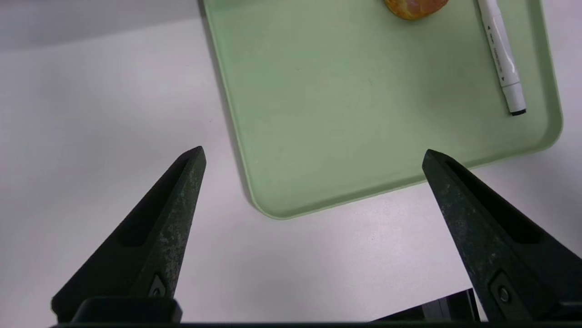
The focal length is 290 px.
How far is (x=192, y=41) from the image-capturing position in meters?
0.303

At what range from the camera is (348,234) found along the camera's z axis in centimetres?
32.6

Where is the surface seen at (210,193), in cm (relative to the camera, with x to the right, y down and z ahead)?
(-8.4, 2.9, 30.7)

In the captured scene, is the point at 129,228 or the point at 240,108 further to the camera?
the point at 240,108

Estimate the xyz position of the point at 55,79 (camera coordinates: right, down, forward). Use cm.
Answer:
(-23.2, -8.5, 28.6)

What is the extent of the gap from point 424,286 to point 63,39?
0.467m

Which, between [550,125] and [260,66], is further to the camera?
[550,125]

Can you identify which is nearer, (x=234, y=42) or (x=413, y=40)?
(x=234, y=42)

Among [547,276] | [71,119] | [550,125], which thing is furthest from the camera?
[550,125]

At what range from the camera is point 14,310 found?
283 mm

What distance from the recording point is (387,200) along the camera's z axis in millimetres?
332

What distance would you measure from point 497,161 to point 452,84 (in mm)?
105

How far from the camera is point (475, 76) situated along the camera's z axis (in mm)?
343

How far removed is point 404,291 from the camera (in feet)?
1.101

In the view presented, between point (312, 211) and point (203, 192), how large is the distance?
117 millimetres

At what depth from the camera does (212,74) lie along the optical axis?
1.005ft

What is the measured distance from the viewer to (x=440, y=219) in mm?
340

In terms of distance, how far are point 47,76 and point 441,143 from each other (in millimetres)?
422

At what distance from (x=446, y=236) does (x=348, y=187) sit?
0.440ft

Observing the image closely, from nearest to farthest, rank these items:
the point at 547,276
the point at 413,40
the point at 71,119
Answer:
the point at 547,276, the point at 71,119, the point at 413,40

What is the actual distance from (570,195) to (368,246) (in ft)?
0.884

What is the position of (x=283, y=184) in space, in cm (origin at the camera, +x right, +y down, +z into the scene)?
(-0.7, 2.0, 31.5)

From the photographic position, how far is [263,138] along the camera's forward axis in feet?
1.022
